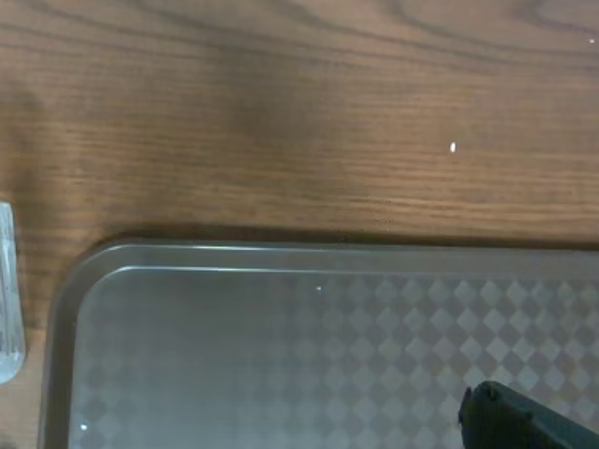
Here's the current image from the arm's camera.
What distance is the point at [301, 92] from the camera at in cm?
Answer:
36.4
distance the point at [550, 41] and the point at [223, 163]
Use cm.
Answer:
27.4
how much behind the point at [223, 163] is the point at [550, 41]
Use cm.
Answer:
8.8
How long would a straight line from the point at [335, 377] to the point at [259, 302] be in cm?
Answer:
6.4
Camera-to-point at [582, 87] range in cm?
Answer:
42.0
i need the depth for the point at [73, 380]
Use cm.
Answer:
27.7
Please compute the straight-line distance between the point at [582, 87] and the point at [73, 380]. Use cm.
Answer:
41.4
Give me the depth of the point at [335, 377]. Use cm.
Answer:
31.5
